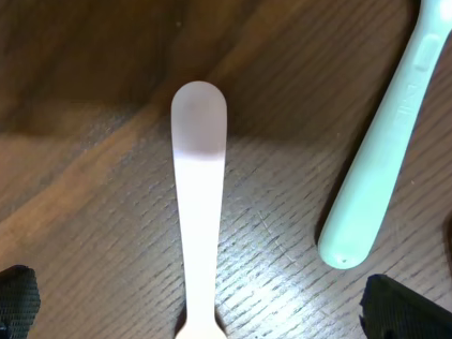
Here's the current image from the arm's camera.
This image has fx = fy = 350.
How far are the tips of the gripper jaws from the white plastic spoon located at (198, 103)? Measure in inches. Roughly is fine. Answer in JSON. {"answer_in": 3}
